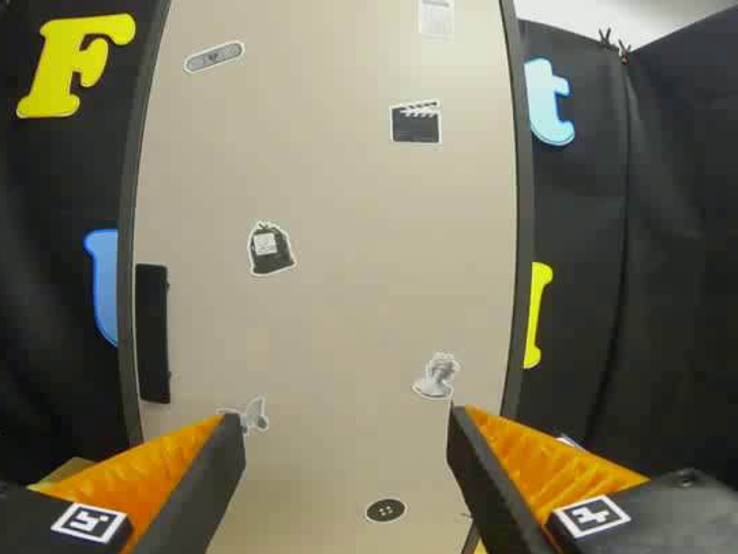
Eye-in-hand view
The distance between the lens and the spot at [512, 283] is 14.0 inches.
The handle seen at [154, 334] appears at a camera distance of 13.8 inches.
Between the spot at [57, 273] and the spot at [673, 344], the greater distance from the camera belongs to the spot at [673, 344].
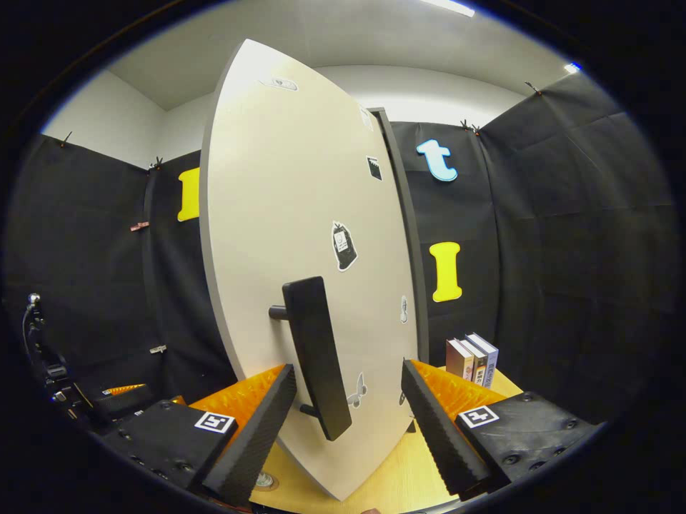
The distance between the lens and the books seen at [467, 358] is 20.1 inches.
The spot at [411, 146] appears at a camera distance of 38.9 inches.
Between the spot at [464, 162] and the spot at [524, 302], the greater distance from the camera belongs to the spot at [464, 162].
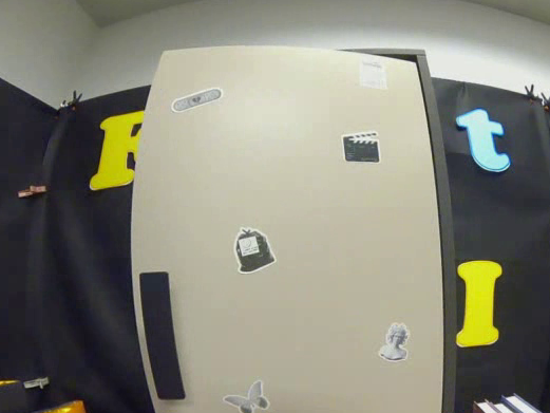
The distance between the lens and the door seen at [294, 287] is 12.6 inches.
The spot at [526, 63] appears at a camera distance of 43.7 inches.
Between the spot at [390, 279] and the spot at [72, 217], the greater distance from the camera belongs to the spot at [72, 217].
